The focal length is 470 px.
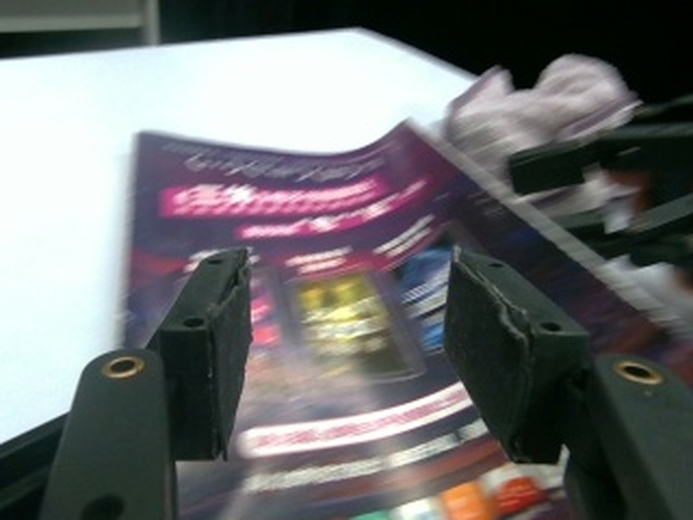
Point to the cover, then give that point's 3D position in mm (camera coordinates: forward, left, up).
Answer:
(321,204), at (273, 15, 32)

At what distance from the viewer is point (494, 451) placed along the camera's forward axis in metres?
0.175

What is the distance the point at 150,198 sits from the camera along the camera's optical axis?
23.6 centimetres

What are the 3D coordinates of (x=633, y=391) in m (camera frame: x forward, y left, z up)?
(0.065, -0.038, -0.017)

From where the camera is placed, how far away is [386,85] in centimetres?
48.2

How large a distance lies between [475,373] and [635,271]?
26.2 cm

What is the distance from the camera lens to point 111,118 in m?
0.315

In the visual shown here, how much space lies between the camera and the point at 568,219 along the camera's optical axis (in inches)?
7.95

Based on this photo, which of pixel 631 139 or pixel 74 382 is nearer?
pixel 74 382

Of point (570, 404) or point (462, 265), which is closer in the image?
point (570, 404)

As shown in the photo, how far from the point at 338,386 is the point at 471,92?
0.305m

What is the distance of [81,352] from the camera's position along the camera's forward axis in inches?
6.76

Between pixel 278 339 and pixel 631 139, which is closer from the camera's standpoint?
pixel 278 339

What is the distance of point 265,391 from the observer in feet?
0.561

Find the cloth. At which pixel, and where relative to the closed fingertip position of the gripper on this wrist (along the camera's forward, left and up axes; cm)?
(546,92), offset (23.4, -14.3, 12.7)

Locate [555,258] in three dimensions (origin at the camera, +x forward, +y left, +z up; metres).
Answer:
(0.201, -0.085, 0.000)

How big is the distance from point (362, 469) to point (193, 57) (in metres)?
0.413

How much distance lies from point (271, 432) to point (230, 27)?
2184 mm

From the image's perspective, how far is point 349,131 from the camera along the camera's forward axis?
0.378 m
